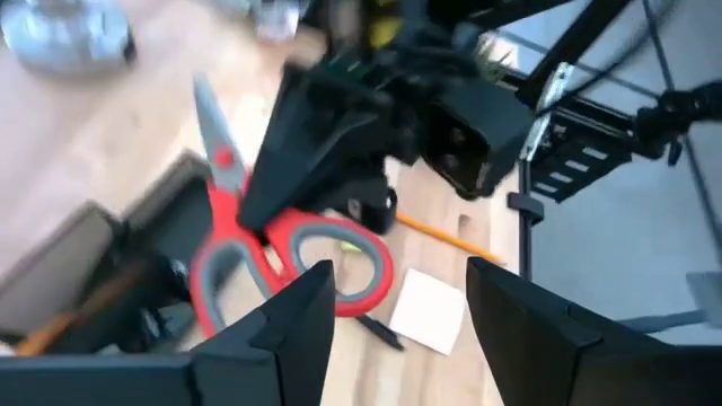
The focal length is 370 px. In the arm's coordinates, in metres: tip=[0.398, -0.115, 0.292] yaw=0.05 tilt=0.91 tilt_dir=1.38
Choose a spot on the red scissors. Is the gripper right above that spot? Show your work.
Red scissors: at (231, 243)
Spot straight below the gripper: (285, 369)
Error right in the picture ~ -0.053 m
Error up in the picture ~ 0.027 m
Picture right, in the arm's axes = (cos(yaw), sin(yaw)) = (cos(0.05), sin(0.05)) = (0.999, 0.050)
Picture up, in the arm's axes = (-sin(yaw), cos(yaw)) = (-0.050, 0.999)
Move = error right * picture right + error up * picture up = -0.053 * (0.999, 0.050) + 0.027 * (-0.050, 0.999) = (-0.054, 0.024) m
Goal = tip + move = (0.398, -0.115) + (-0.054, 0.024) = (0.344, -0.091) m
Length of the move = sqrt((-0.054)**2 + 0.024**2) = 0.059 m
Lined up (within 0.02 m)? 0.059 >= 0.02, so no
